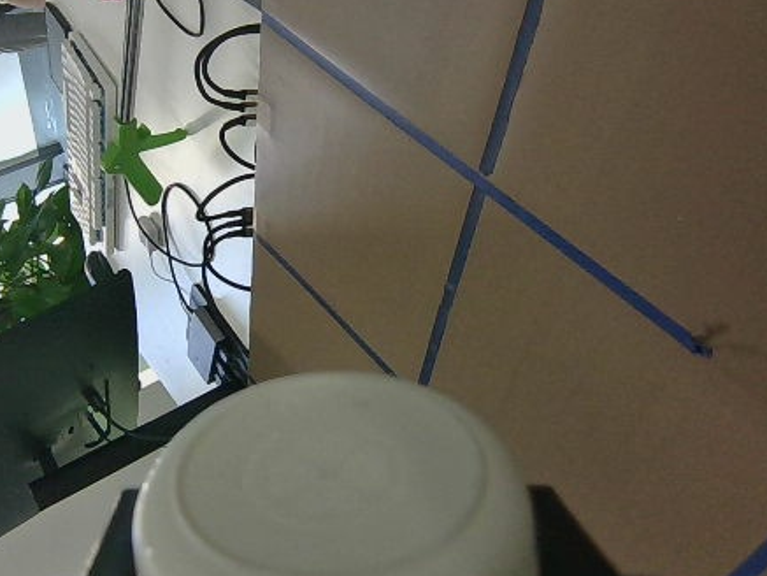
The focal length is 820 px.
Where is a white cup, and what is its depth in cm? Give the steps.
Position in the image: (330, 511)
Opposite edges: (136, 512), (530, 512)
Span in pixels = 530 - 136 = 394 px
True span ≈ 5.5 cm
Distance = focal length * true span / span in pixels = 820 * 5.5 / 394 = 11.4 cm
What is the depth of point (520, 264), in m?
0.51
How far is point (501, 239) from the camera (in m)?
0.52
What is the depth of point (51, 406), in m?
1.06
